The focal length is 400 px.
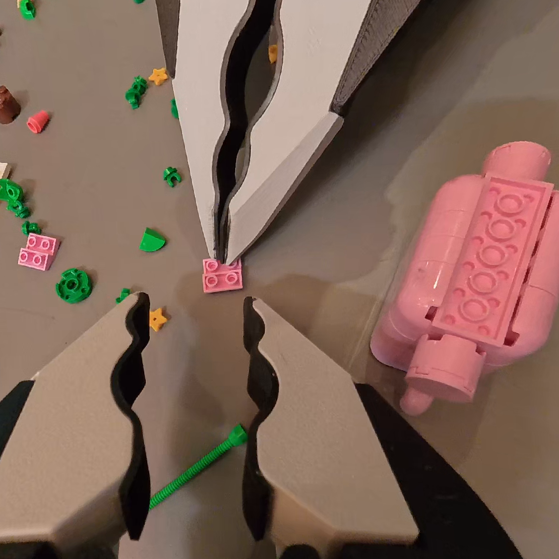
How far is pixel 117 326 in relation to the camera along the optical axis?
0.11 meters

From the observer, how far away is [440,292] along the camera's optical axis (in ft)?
0.36

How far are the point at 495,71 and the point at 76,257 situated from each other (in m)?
0.20

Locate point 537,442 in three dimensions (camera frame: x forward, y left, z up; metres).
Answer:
(0.141, -0.081, -0.054)

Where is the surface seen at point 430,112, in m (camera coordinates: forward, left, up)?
(0.200, -0.061, 0.068)

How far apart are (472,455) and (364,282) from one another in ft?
0.23

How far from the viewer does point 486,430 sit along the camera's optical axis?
0.14m

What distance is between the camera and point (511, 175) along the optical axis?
5.18 inches

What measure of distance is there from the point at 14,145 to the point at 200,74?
13.6 cm

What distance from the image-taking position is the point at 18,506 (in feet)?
0.18

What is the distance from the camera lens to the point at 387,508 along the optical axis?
67 mm

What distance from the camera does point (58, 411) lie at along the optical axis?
7.5 cm

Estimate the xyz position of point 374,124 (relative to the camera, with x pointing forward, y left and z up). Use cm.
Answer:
(19.9, -3.8, 6.5)

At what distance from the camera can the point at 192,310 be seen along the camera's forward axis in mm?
165

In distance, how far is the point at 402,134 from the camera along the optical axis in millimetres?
196

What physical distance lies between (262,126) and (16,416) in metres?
0.11

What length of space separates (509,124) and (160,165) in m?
0.15
